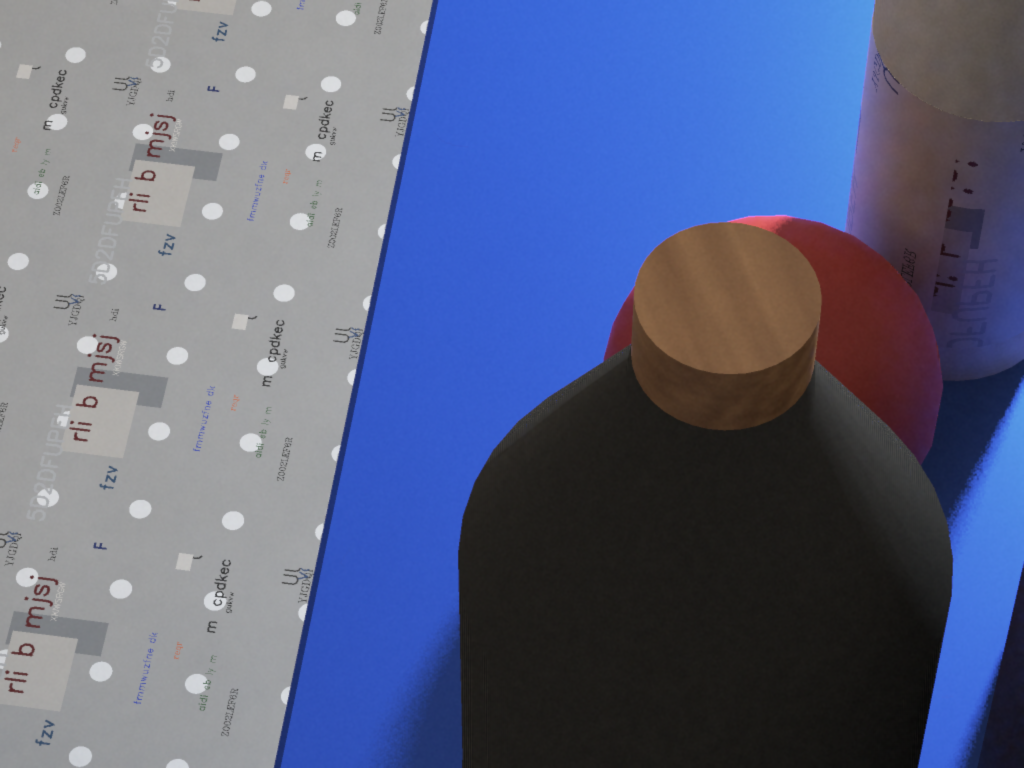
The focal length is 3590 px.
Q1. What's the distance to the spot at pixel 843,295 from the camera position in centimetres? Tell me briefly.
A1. Around 86.3 centimeters.

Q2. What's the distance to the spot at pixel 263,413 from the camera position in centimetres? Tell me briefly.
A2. Around 198.7 centimeters.

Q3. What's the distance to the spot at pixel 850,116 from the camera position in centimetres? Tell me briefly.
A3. Around 99.1 centimeters.

